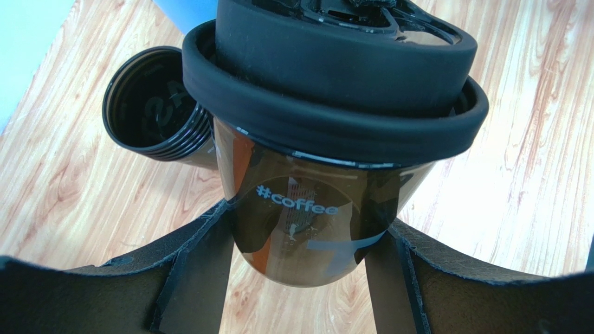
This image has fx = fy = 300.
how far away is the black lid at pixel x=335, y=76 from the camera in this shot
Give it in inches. 2.5
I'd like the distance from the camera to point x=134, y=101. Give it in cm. 26.4
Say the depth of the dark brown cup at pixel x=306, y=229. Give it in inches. 3.8
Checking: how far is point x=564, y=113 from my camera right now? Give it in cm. 28.1
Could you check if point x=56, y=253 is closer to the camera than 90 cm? yes
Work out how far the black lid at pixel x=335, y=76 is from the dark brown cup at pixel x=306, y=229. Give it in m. 0.050
